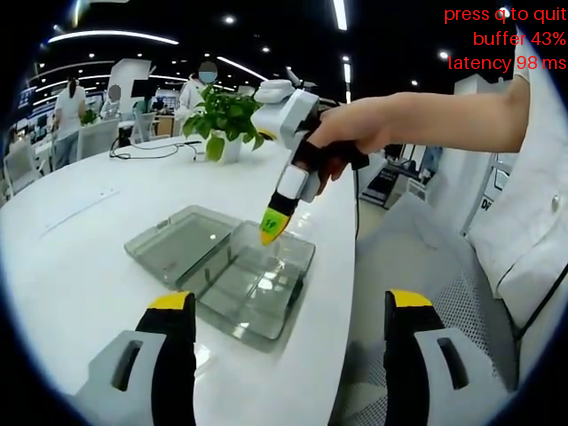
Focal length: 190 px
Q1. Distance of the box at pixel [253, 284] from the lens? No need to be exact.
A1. 24 centimeters

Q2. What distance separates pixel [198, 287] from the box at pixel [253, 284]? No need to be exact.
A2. 8 centimeters

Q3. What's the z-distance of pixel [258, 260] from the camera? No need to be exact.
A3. 28 centimeters

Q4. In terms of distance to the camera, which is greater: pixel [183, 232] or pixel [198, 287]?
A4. pixel [183, 232]

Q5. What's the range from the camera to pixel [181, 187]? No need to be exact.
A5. 44 centimeters

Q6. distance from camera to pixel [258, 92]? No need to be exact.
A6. 18 centimeters

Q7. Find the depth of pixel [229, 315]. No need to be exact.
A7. 19 centimeters

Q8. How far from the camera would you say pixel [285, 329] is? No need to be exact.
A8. 19 centimeters

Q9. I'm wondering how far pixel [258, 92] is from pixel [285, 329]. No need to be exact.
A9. 28 centimeters

